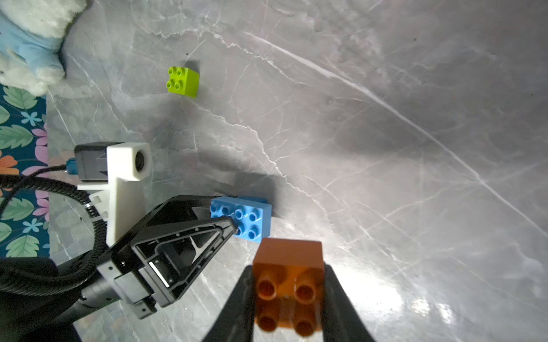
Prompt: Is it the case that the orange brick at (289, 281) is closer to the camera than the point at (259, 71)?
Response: Yes

